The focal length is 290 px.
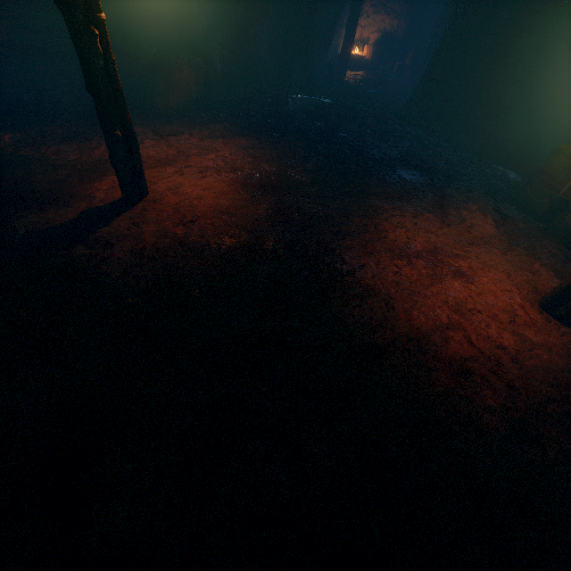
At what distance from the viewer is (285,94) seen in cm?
1255

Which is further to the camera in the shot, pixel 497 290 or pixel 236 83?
pixel 236 83

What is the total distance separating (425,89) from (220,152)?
8634mm

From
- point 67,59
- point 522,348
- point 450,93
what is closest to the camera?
point 522,348

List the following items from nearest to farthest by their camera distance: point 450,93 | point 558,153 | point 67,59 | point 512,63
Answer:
point 558,153 → point 67,59 → point 512,63 → point 450,93

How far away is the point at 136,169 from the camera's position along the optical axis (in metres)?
5.84

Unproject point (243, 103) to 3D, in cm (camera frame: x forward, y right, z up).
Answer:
(1100, -163, 703)

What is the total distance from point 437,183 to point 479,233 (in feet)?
8.19

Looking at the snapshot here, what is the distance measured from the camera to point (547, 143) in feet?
31.6

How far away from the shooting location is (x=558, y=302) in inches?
212

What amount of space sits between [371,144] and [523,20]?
583cm

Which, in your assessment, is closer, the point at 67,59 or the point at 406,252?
the point at 406,252

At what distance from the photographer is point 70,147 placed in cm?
725

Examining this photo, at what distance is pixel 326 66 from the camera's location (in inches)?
614

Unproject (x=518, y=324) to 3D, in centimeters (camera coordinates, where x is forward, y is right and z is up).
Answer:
(521, 426, -71)

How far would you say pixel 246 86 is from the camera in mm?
11125

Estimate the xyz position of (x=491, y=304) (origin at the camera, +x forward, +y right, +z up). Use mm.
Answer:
(5441, 3920, -366)

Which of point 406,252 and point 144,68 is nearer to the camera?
point 406,252

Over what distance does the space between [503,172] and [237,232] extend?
9767 millimetres

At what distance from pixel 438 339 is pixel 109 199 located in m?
7.04

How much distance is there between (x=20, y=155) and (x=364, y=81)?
16.4 meters

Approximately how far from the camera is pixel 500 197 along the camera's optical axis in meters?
8.69

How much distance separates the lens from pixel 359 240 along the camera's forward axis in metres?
6.15
